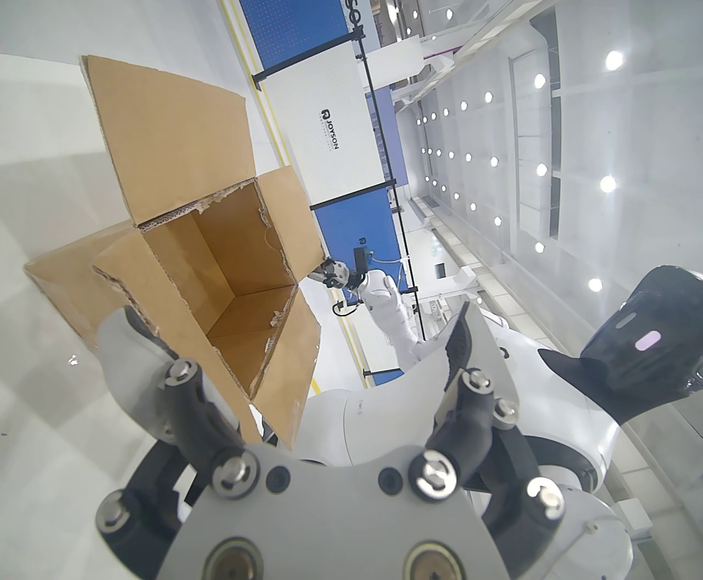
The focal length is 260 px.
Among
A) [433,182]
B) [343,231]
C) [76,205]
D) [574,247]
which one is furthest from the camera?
[433,182]

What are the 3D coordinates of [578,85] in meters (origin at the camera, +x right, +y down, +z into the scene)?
(3.591, -3.101, 3.483)

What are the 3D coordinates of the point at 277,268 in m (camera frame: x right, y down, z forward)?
(-0.125, -0.056, 0.564)

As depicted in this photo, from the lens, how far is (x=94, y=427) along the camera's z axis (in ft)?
0.908

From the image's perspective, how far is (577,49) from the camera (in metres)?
3.300

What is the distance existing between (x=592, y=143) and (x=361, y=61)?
375.6 cm

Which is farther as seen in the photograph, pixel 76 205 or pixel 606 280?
pixel 606 280

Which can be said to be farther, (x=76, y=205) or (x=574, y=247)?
(x=574, y=247)

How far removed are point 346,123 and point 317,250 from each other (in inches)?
102.72

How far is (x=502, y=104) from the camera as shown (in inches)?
191.17

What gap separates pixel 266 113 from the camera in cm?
274.9

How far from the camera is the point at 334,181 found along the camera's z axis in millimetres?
3036

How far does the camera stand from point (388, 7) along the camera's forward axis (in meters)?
3.887

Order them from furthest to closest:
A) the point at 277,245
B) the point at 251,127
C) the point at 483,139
the point at 483,139
the point at 251,127
the point at 277,245

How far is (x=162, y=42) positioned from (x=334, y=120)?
169.0cm

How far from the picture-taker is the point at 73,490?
9.48 inches

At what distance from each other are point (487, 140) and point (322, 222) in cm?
482.6

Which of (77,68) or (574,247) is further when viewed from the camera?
(574,247)

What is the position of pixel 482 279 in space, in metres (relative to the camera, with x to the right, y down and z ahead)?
(3.527, -0.378, 6.255)

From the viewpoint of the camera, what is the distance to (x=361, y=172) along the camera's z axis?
2930 mm

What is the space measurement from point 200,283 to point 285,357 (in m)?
0.226

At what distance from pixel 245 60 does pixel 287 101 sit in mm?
522

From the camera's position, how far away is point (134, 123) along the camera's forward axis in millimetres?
200
